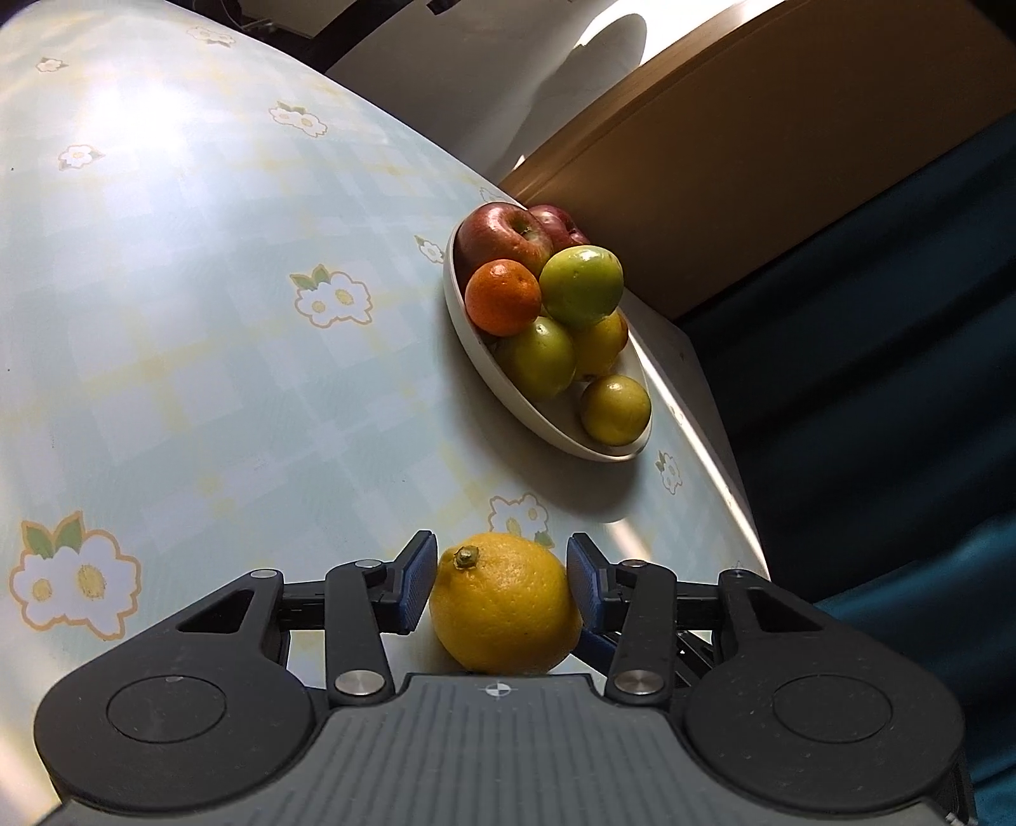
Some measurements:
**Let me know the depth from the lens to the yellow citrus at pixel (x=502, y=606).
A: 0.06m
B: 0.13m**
B

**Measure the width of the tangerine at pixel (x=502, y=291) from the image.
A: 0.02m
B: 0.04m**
B

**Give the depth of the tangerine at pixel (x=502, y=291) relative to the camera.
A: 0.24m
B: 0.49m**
A

